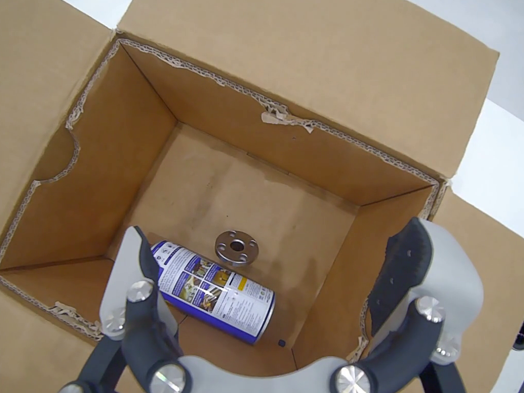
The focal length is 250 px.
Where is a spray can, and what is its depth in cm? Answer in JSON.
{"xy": [208, 291], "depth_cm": 27.1}
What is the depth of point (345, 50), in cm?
18.8
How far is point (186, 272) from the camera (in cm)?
27.4
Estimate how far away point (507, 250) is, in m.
0.193
